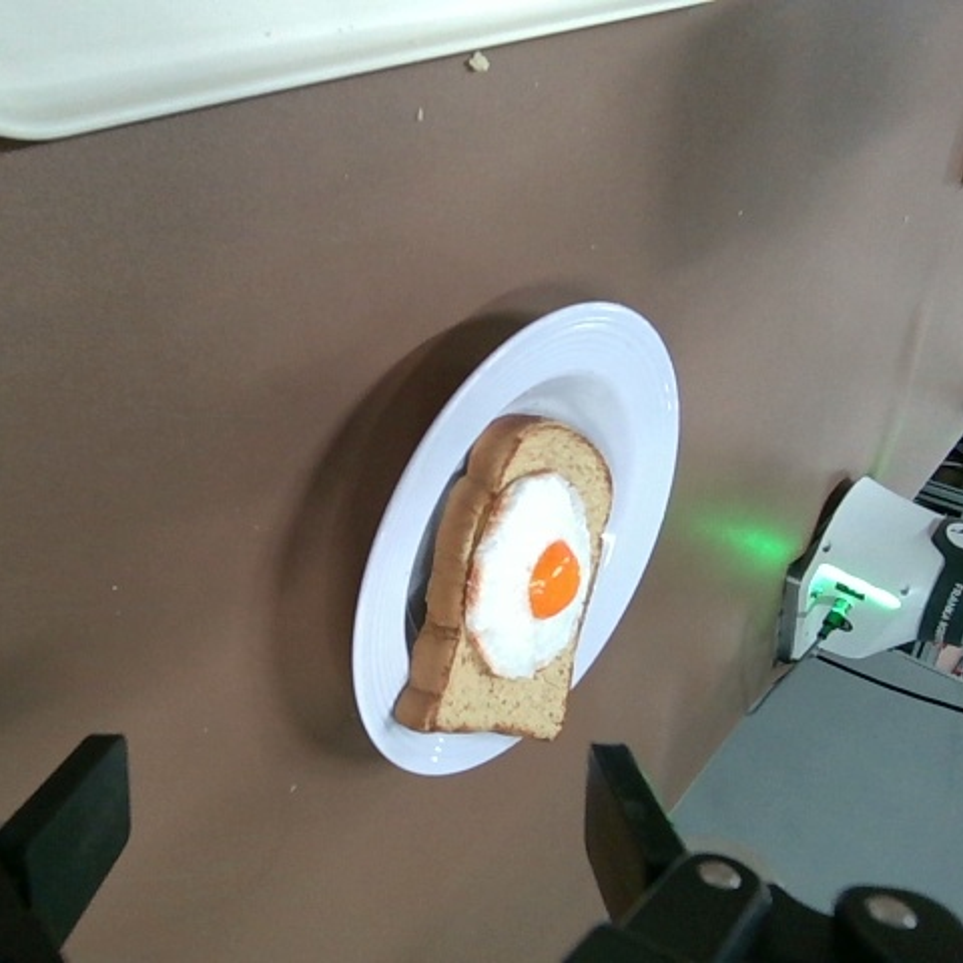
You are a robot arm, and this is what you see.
The sideways direction that takes the gripper toward the slice is right.
The way the fried egg must go, vertically in the frame, to land at the plate seen at <590, 366> is up.
The sideways direction that takes the gripper toward the fried egg is right.
In the camera's frame, moving the plate seen at <590, 366> to where the slice seen at <452, 693> is takes 2.3in left, 5.2in down and 0.6in back.
